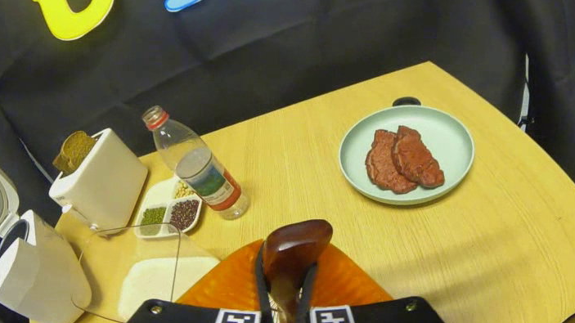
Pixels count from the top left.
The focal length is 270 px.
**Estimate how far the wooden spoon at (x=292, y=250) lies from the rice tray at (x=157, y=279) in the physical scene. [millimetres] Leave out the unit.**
369

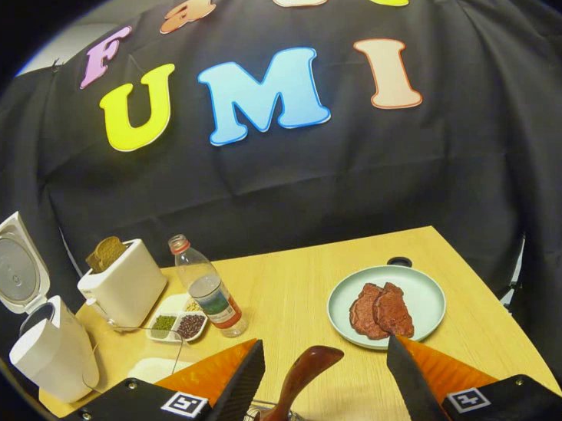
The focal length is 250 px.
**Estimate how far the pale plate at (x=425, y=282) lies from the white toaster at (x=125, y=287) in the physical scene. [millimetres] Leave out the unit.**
648

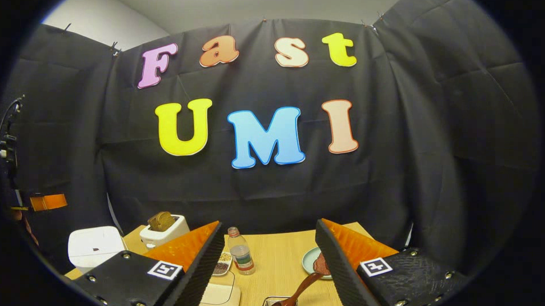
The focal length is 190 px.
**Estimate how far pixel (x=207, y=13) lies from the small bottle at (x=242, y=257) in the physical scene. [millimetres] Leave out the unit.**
2872

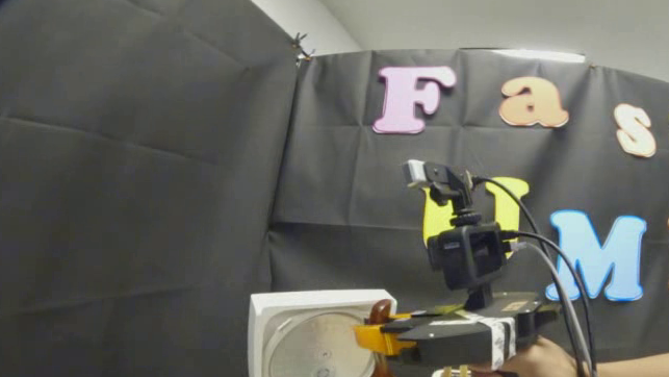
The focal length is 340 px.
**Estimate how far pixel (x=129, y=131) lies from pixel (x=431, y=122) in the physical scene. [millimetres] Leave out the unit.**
985

